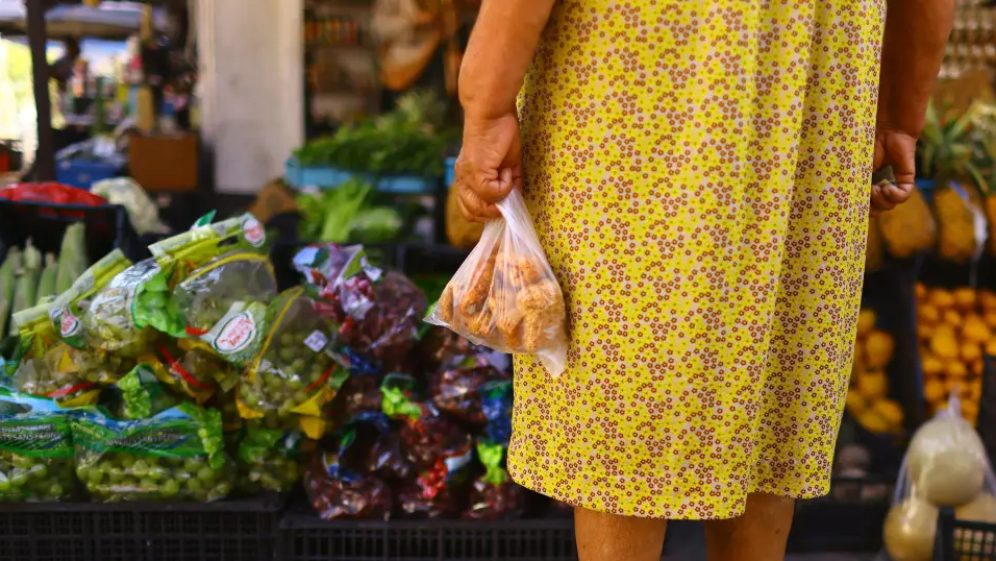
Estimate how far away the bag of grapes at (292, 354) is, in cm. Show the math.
Opposite edges: (301, 286), (246, 418)
True size ≈ 35.8 cm
Size in the image = sqrt((301 - 246)^2 + (418 - 286)^2) = 143 px
Focal length ≈ 1130 px
Depth = focal length * true size / size in the image = 1130 * 35.8 / 143 = 282.9 cm
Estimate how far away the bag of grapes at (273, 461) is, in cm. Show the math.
Opposite edges: (261, 422), (261, 490)
True size ≈ 18.2 cm
Size in the image = 490 - 422 = 68 px
Depth = focal length * true size / size in the image = 1130 * 18.2 / 68 = 302.4 cm
